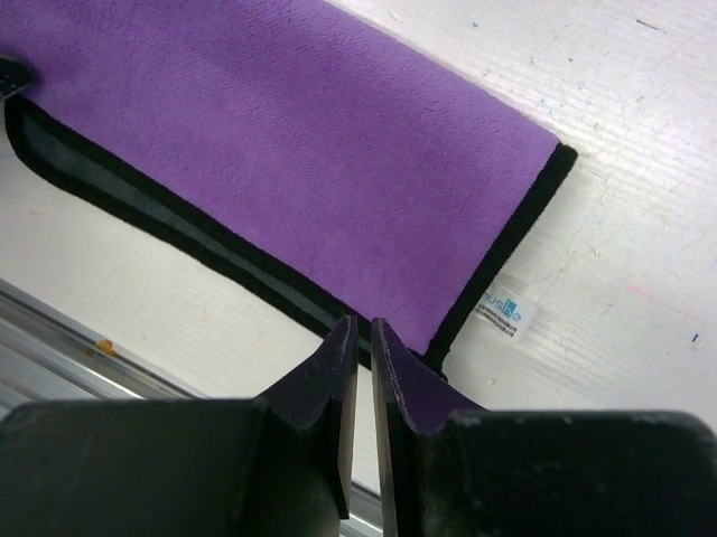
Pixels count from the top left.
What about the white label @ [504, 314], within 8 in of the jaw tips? yep
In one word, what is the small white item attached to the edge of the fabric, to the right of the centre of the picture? Label
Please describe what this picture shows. A dark two-fingered gripper is positioned over a folded purple cloth with black edging, which lies on a scuffed white surface beside a metal rail.
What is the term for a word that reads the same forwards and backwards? A palindrome
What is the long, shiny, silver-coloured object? A metal rail
